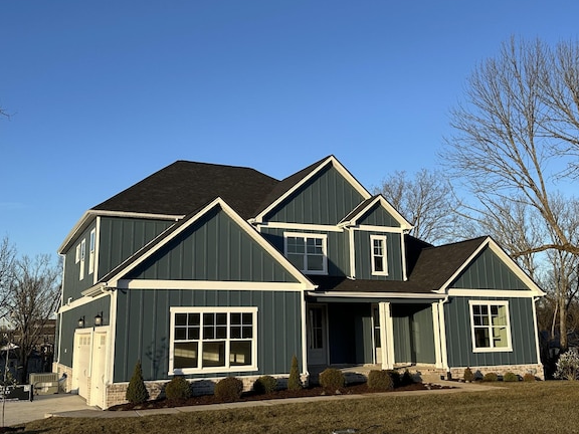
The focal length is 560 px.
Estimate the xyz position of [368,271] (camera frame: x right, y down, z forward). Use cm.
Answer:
(303, 210, 2153)

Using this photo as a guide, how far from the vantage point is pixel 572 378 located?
76.6 feet

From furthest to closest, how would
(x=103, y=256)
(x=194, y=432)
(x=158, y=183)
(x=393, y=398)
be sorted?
(x=158, y=183)
(x=103, y=256)
(x=393, y=398)
(x=194, y=432)

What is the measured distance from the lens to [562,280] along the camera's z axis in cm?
3899

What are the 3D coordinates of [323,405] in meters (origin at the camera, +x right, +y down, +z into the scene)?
(0.84, 4.68, 13.91)

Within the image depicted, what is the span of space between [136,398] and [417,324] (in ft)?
37.8

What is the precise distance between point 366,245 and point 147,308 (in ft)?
30.7

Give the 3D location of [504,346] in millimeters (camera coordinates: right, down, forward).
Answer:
(8044, 4843, 21021)

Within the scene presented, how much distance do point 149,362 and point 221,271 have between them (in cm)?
325

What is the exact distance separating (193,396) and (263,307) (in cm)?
327

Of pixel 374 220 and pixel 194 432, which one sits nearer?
pixel 194 432

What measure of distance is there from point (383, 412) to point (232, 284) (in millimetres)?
5777

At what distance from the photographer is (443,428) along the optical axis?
36.1 feet

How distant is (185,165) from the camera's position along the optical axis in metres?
24.5

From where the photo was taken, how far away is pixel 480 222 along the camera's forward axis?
95.7 feet

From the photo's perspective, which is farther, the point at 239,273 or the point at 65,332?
the point at 65,332

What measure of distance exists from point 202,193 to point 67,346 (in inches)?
351

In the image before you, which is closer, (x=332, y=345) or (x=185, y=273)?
(x=185, y=273)

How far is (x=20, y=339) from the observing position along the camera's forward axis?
44.2 m

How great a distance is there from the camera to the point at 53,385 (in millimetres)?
21769

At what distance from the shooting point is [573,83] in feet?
70.3

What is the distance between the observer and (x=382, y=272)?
71.7 ft

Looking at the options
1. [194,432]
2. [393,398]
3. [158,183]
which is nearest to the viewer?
[194,432]
